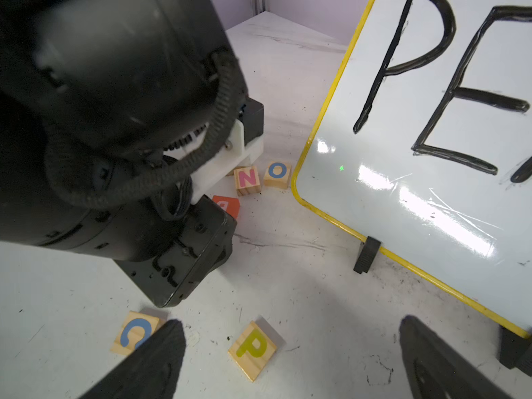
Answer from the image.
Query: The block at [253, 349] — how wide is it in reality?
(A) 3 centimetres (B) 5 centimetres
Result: (A) 3 centimetres
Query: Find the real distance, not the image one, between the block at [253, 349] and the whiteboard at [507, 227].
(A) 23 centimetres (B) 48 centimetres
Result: (A) 23 centimetres
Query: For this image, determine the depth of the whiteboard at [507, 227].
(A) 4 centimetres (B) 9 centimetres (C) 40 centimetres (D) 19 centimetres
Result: (D) 19 centimetres
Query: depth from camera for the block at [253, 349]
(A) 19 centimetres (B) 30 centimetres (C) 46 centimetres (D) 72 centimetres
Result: (A) 19 centimetres
